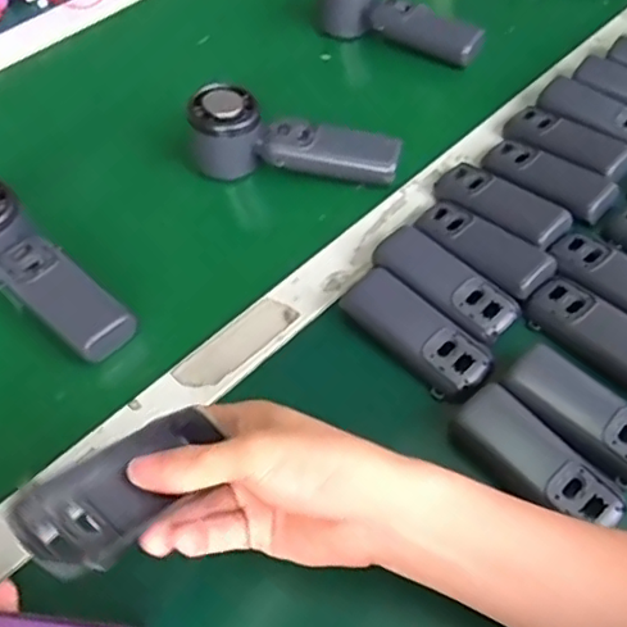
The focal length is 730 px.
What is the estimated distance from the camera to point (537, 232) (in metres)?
0.503

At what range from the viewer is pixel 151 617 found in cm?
39.1

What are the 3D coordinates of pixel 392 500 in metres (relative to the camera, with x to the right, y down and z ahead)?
(0.037, 0.087, 0.336)

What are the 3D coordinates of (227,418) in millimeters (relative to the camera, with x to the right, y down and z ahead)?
(-43, 54, 382)

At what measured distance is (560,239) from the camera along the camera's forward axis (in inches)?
19.81

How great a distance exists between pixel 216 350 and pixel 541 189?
0.864 feet

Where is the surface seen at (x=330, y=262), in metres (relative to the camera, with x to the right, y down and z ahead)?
(0.013, -0.037, 0.529)

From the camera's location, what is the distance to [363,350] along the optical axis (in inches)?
18.84

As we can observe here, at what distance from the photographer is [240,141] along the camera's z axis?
573 millimetres

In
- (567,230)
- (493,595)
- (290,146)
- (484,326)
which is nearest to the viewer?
(493,595)

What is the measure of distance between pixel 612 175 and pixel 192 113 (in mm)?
319

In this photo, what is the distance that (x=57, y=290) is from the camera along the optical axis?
504 mm

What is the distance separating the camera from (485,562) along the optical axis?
32.9 centimetres

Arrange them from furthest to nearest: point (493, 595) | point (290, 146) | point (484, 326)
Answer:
point (290, 146)
point (484, 326)
point (493, 595)

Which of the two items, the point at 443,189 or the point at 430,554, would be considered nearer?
the point at 430,554

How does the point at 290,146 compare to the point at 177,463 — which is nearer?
the point at 177,463

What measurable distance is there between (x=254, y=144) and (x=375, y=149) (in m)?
0.095

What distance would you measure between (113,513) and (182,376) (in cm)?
15.0

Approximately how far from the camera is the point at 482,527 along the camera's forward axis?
329mm

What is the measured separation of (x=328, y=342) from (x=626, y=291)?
201mm

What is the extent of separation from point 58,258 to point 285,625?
0.930ft

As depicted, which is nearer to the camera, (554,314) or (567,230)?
(554,314)

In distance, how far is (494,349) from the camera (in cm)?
45.4
